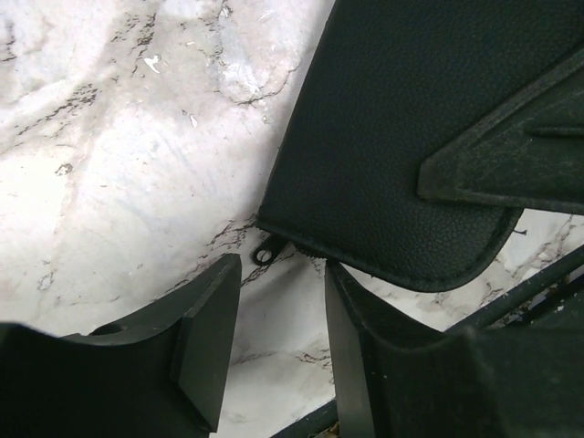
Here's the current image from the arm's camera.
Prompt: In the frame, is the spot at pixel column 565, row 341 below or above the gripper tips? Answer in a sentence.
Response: The spot at pixel column 565, row 341 appears below the gripper tips in the frame.

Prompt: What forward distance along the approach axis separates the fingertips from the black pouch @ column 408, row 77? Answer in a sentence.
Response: Looking down the gripper's axis, the fingertips are behind the black pouch @ column 408, row 77 by 0.039 metres.

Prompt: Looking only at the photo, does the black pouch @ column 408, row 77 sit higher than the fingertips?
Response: Yes.

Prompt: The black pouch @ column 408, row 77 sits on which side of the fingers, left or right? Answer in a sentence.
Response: To bring the tool in line with the black pouch @ column 408, row 77, nudge it right.

